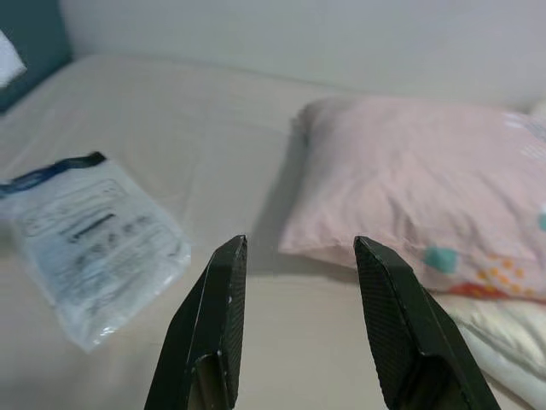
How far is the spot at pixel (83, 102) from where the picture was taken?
0.744 metres.
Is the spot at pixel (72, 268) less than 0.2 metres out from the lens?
No.
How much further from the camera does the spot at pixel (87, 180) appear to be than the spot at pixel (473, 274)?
0.180 metres.
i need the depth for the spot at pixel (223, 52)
0.863 metres.
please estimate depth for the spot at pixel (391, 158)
0.411 metres.
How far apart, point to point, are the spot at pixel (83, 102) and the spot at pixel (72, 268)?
0.451 metres.
